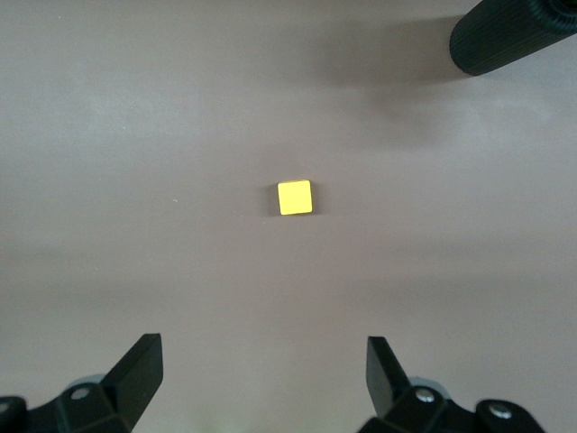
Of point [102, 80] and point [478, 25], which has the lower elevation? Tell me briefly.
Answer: Point [102, 80] is lower.
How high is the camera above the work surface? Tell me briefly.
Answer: It's 58.9 centimeters up.
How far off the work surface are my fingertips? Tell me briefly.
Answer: The drop is 43.8 centimeters.
